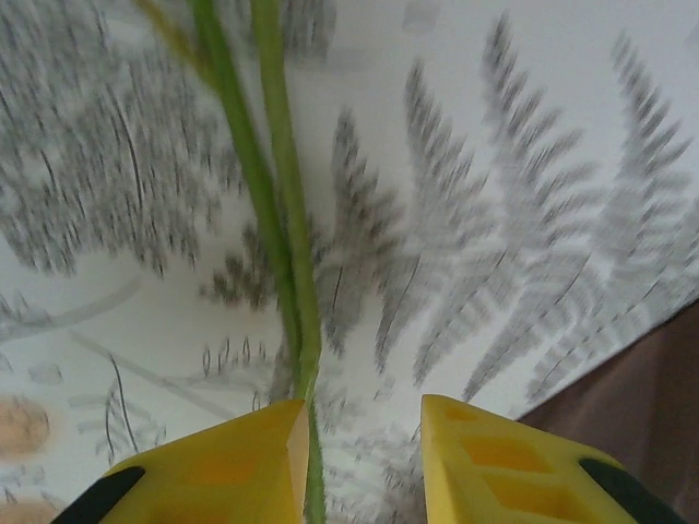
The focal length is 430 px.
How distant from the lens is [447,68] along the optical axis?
0.091 metres

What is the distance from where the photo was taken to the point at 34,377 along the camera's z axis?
0.104 metres

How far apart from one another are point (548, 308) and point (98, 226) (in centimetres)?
11.6

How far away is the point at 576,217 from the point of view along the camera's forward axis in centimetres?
10.9

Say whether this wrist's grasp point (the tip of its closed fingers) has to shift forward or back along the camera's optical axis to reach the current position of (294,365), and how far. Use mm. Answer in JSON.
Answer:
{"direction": "forward", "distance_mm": 20}

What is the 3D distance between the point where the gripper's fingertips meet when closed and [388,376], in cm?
2.7

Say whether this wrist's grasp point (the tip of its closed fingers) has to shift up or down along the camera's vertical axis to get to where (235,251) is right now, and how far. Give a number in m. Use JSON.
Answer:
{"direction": "up", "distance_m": 0.037}

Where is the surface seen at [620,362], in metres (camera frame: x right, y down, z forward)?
(0.083, 0.031, 0.130)

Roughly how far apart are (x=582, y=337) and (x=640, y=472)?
0.069 metres

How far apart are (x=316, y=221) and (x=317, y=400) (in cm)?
5.2

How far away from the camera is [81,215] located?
92 mm

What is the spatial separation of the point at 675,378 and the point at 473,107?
0.370 feet

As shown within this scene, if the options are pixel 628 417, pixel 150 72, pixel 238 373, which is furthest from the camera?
pixel 628 417

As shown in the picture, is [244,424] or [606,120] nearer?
[244,424]

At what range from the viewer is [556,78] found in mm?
95

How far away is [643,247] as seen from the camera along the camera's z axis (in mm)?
116

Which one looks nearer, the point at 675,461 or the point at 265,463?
the point at 265,463

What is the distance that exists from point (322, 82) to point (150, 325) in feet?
0.231

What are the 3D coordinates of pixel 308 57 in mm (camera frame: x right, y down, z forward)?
(-9, -42, 86)

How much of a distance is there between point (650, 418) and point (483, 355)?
0.071 m

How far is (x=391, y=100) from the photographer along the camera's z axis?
0.092 meters

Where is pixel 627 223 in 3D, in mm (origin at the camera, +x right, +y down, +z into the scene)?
(73, -10, 112)

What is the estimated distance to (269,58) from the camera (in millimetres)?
85

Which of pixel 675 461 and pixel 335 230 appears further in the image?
pixel 675 461

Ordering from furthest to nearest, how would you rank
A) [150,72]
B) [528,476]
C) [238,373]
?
[238,373] > [150,72] > [528,476]

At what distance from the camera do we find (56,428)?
0.111 m

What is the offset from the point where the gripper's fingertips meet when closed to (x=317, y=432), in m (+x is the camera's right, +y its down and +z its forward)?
(-0.012, 0.015, 0.030)
